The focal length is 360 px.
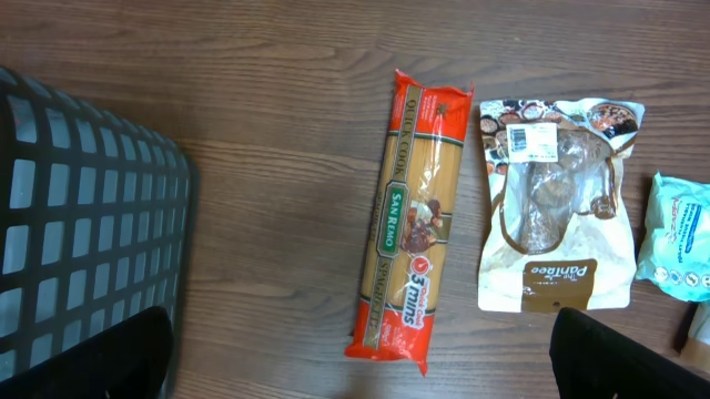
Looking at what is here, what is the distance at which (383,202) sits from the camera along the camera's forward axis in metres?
0.383

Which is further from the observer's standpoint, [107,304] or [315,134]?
[315,134]

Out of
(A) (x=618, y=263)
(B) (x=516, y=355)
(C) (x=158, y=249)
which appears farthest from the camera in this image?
(B) (x=516, y=355)

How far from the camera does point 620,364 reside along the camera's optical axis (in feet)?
0.227

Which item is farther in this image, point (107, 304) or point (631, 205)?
point (631, 205)

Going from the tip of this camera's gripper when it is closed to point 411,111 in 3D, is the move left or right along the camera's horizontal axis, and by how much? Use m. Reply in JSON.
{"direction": "right", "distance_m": 0.056}

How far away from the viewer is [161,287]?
1.162 feet

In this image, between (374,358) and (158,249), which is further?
(374,358)

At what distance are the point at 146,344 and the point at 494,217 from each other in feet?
1.143

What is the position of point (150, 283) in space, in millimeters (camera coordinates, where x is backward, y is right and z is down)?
(-331, -191, 76)

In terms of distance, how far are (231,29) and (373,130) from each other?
20.8 centimetres

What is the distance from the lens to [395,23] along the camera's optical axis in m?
0.406

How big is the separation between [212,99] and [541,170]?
14.84 inches

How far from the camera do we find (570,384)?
8.6 centimetres

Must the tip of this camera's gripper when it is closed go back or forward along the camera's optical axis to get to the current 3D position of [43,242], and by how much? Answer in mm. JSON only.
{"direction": "forward", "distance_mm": 114}

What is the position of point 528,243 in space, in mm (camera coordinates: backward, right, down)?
(-368, 176, 44)

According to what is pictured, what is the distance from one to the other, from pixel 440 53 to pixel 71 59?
453 millimetres

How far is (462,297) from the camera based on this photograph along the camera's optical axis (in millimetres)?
404

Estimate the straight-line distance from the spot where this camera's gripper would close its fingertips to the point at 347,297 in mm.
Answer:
331

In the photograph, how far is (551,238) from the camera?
1.205 ft

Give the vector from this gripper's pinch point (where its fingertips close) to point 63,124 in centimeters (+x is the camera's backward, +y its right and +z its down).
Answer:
(-12.4, -18.0, -8.1)

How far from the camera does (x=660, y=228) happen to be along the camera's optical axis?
0.357 metres

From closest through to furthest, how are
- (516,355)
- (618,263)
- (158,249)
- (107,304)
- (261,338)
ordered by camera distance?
1. (107,304)
2. (158,249)
3. (618,263)
4. (516,355)
5. (261,338)

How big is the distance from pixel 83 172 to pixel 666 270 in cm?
50.8

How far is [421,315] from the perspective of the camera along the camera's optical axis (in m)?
0.372

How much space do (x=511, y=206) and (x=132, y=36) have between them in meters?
0.486

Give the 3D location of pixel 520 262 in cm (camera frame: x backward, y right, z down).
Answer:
(-37.2, 17.0, 6.4)
